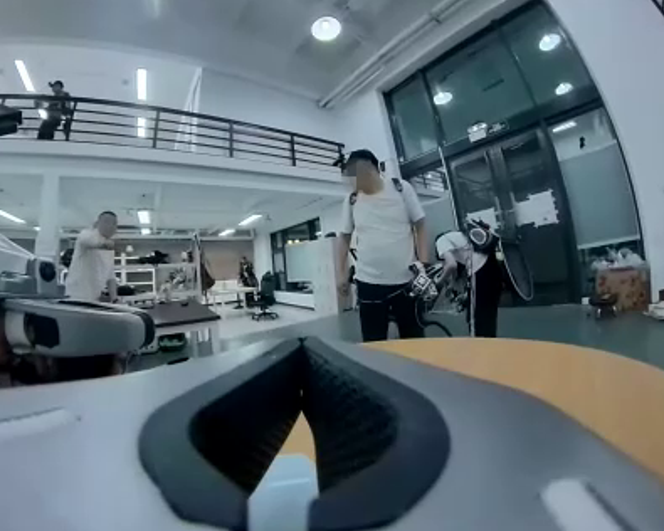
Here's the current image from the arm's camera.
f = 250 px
1. Let me know the depth of point 421,105. (Unit: feet)
11.1
2. Is point 382,39 or point 323,200 the nearer one?
point 382,39
3. Distance of point 500,17 relative to point 382,39? (Unit: feet)
5.8
4. From the camera's viewpoint, is point 360,157 closer in than point 205,41?
Yes
5. What depth would a depth sensor at the camera report for point 500,17? (Unit: feet)
6.7
6. Depth reading at point 157,202? (Unit: feet)
10.7
